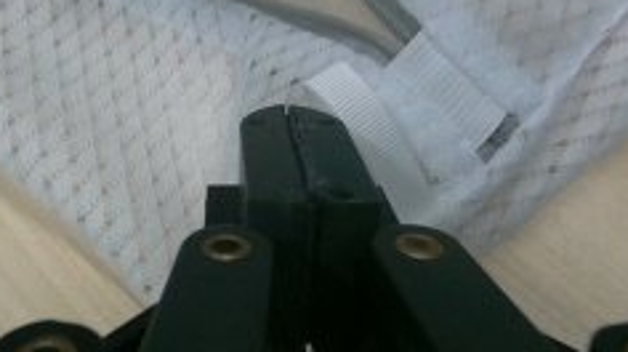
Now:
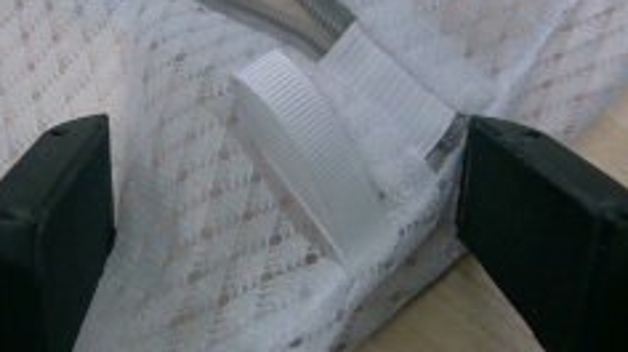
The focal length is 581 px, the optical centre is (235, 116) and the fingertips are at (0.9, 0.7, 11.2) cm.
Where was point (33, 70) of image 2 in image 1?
[163, 87]
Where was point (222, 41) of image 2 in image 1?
[307, 56]
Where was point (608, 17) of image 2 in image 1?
out of view
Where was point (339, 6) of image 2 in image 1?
[409, 16]
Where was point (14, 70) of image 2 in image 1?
[149, 87]
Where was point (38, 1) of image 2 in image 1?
[167, 33]
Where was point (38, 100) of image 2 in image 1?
[167, 110]
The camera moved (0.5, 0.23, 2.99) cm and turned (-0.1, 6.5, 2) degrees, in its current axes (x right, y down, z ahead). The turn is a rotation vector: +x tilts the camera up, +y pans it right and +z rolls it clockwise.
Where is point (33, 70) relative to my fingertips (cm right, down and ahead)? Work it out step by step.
In image 1: (163, 87)
Lens distortion: small
Corrected for the turn = (163, 87) rotated by (0.1, -6.5, -2) degrees = (94, 89)
Shift in x = 94 - 33 = 61 px
Pixels from centre = 94 - 235 = -141 px
Depth = (focal length × move right - pixels from centre × move ahead) / shift = (581 × 0.5 - (-141) × 2.99) / 61 = (290.5 - (-421.59)) / 61 = 712.09 / 61 = 11.7 cm
Right of the camera = (x - centre x) × depth / focal length = (33 - 235) × 11.7 / 581 = -4.1 cm
Down from the camera = (y - centre y) × depth / focal length = (70 - 116) × 11.7 / 581 = -0.9 cm
Offset = (right, down, depth) - fingertips = (-4.1, -0.9, 11.7) - (0.9, 0.7, 11.2) = (-5.0, -1.6, 0.5) cm
Is that point where the fingertips would close? maybe
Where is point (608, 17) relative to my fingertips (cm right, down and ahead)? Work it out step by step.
In image 1: out of view, so can't triangulate
Estimated depth ≈ 11.8 cm
Right of the camera = (x - centre x) × depth / focal length = (608 - 235) × 11.8 / 581 = 7.6 cm
Down from the camera = (y - centre y) × depth / focal length = (17 - 116) × 11.8 / 581 = -2.0 cm
Offset = (right, down, depth) - fingertips = (7.6, -2.0, 11.8) - (0.9, 0.7, 11.2) = (6.7, -2.7, 0.6) cm
Is that point where the fingertips would close? no
